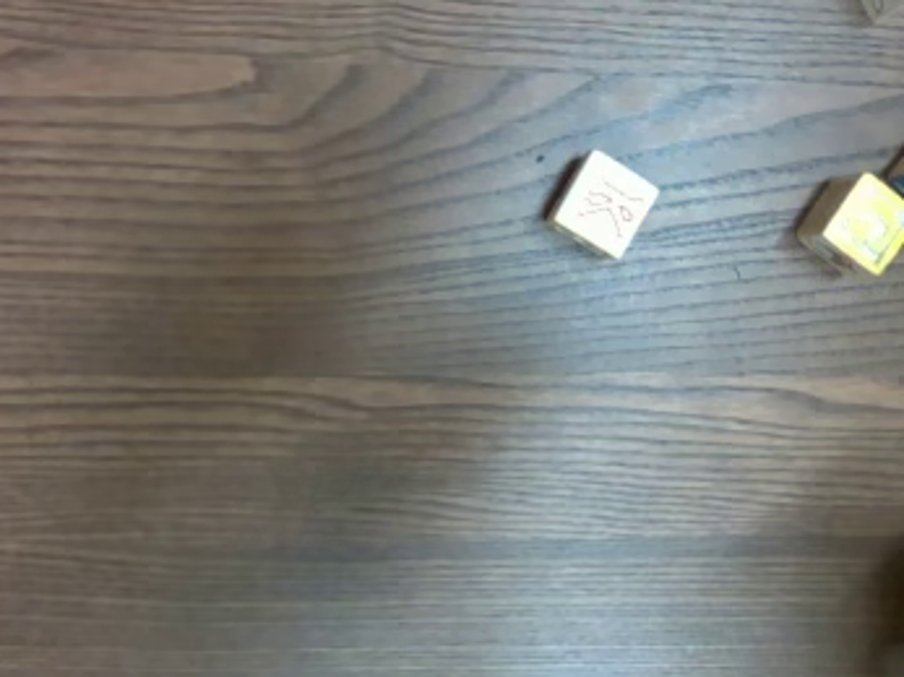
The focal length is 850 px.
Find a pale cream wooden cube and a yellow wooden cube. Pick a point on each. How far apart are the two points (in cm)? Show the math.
Pale cream wooden cube: at (608, 199), depth ≈ 31.4 cm
Yellow wooden cube: at (858, 225), depth ≈ 32.7 cm
Gap in the image plane ≈ 9.8 cm
Depth gap = 32.7 − 31.4 = 1.3 cm
Total distance = √(gap in the image plane² + depth gap²) = √(9.8² + 1.3²) = 9.9 cm
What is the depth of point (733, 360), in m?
0.36
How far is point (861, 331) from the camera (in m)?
0.37
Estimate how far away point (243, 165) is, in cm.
32.4
